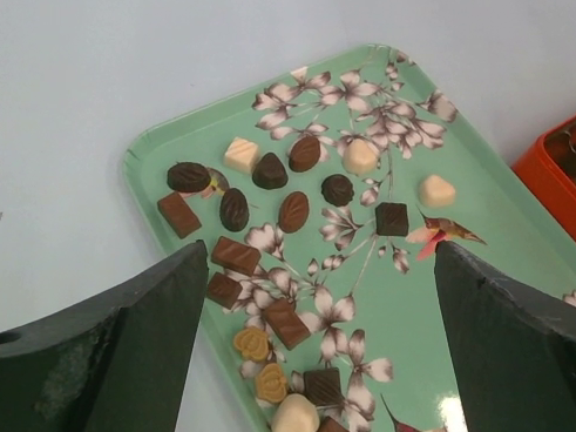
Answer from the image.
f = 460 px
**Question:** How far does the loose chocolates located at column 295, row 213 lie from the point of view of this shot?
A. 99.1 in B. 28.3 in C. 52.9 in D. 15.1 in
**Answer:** D. 15.1 in

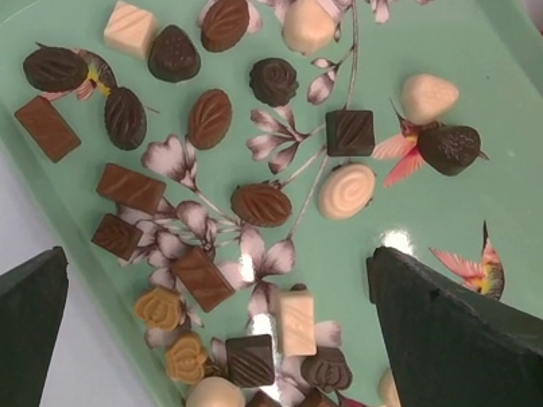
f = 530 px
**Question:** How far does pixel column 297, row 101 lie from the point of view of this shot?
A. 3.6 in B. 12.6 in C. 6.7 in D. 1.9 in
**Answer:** B. 12.6 in

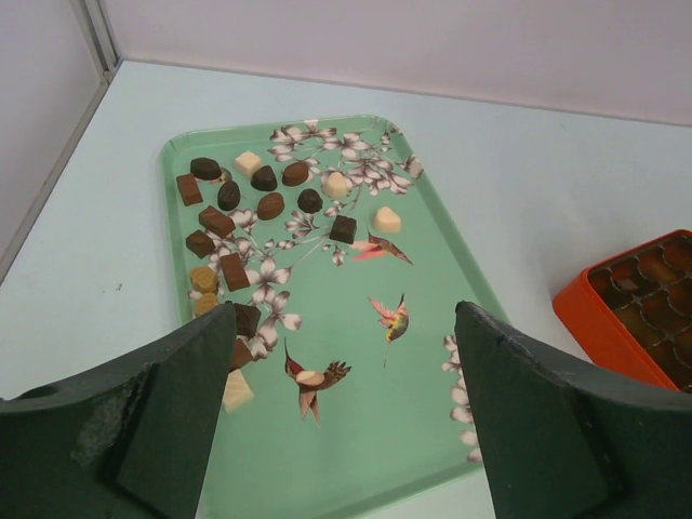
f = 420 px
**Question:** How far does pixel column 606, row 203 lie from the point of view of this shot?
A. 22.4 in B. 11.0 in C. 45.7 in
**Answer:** A. 22.4 in

